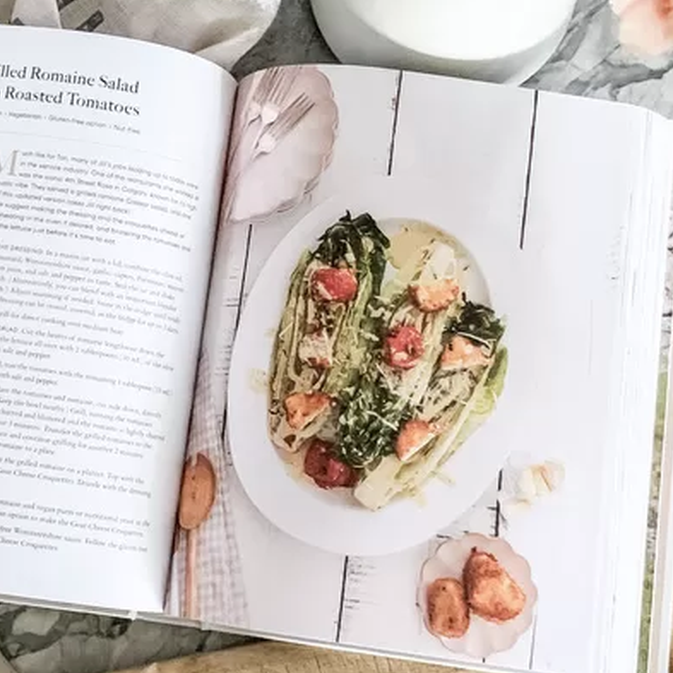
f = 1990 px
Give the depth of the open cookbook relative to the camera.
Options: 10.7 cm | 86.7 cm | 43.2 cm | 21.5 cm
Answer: 86.7 cm
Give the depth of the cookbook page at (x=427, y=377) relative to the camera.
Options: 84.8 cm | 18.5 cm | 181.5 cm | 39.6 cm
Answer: 84.8 cm
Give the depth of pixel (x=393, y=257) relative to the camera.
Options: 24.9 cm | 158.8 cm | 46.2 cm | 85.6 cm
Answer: 85.6 cm
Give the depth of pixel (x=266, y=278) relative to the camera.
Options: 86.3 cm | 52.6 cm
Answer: 86.3 cm
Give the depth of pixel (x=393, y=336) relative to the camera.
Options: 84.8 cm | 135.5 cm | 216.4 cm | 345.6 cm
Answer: 84.8 cm
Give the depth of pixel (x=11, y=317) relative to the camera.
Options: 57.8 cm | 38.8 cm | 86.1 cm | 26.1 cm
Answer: 86.1 cm
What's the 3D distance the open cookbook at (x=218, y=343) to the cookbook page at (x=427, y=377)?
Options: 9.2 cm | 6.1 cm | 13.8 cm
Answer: 9.2 cm
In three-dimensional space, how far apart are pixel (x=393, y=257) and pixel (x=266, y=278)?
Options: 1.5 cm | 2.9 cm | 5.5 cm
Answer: 5.5 cm
